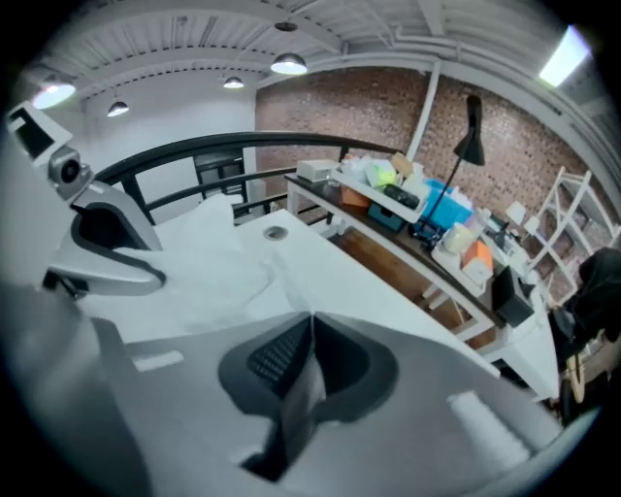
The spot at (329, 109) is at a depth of 2469 mm.
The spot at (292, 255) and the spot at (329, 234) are 1300 mm apart.
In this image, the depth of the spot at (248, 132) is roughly 576 mm.
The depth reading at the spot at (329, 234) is 1610 mm.
